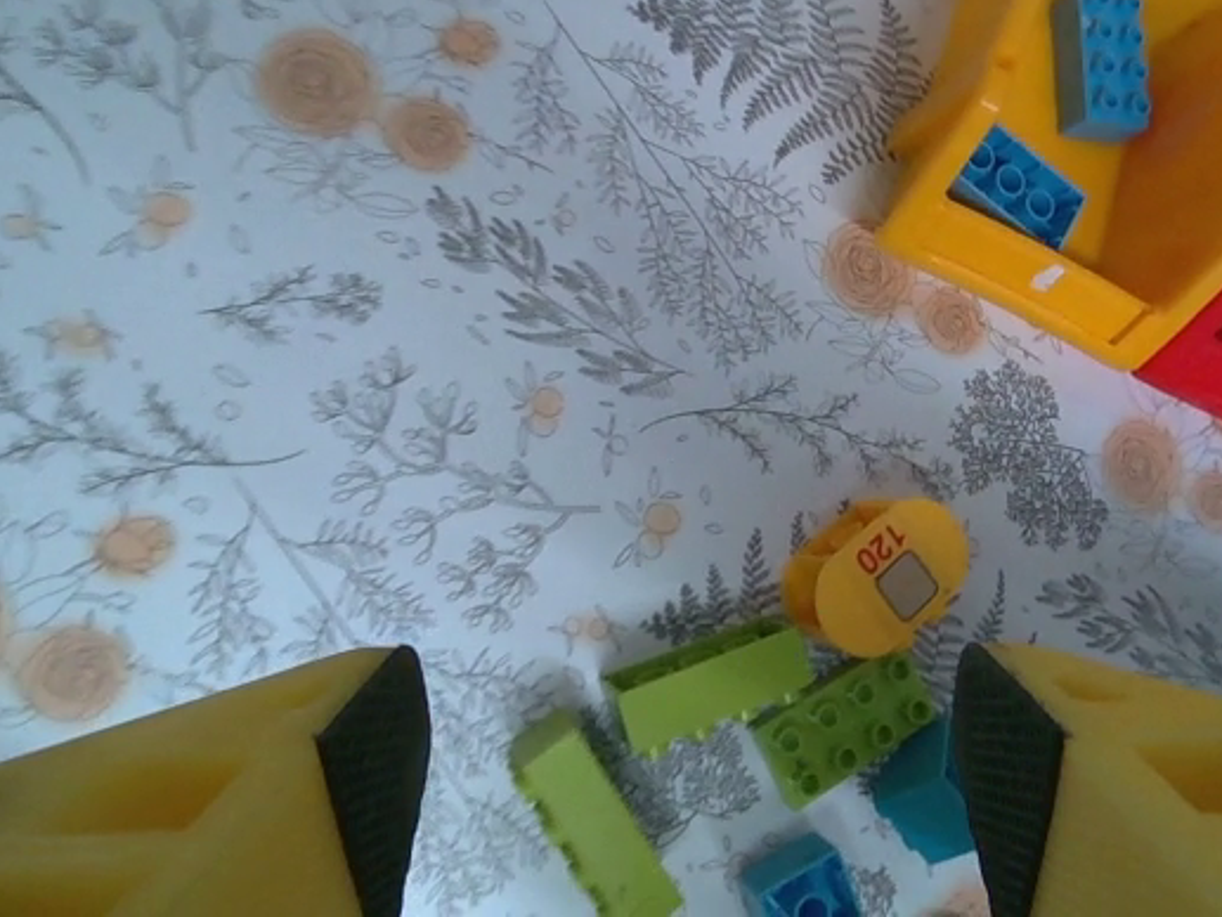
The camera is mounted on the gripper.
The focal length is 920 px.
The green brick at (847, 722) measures 3 cm across.
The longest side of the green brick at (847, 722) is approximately 6 cm.
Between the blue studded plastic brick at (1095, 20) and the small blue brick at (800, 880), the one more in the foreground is the small blue brick.
